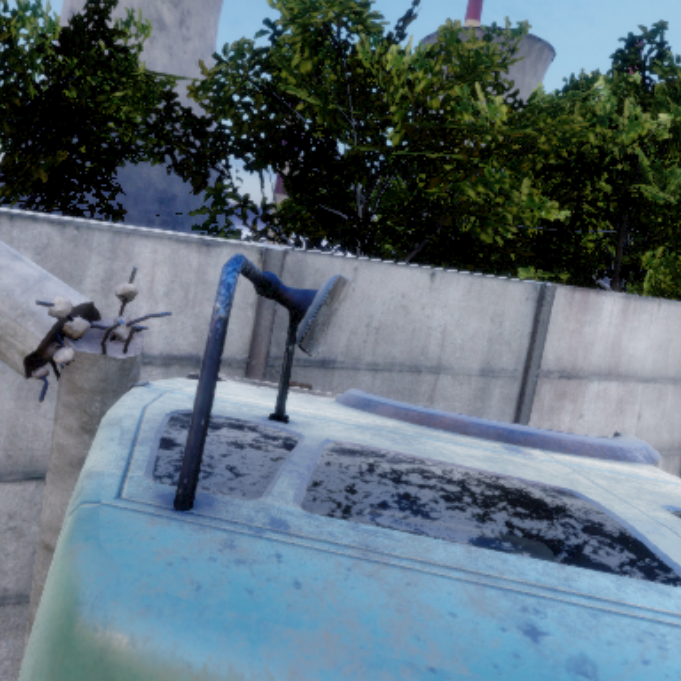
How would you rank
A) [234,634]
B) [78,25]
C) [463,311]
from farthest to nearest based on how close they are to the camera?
[78,25] > [463,311] > [234,634]

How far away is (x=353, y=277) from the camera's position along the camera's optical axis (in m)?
4.78

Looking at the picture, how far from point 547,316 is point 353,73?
4.32m

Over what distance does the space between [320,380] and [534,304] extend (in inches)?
92.5

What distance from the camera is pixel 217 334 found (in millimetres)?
981

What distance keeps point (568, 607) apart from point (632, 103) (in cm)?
1071

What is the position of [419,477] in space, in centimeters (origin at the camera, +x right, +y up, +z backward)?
(32, -55, -246)

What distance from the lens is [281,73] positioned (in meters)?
7.79

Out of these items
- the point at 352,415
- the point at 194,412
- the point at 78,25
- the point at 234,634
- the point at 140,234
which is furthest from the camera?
the point at 78,25

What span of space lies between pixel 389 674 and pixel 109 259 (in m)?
3.68

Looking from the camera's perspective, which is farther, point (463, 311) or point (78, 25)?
point (78, 25)

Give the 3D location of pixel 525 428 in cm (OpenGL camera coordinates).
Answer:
(81, -37, -260)

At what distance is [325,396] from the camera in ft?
10.3

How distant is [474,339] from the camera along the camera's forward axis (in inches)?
216

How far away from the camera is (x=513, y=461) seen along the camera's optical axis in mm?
1934

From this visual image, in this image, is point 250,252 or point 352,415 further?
point 250,252

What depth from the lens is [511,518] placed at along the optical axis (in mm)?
2329

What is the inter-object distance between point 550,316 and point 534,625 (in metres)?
5.57

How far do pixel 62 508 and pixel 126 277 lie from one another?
168cm

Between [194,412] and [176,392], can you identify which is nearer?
[194,412]

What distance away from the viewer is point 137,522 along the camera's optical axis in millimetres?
912

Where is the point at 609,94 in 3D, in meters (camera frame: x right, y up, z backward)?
(4.45, 4.11, -9.17)

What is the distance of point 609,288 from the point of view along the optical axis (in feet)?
31.9
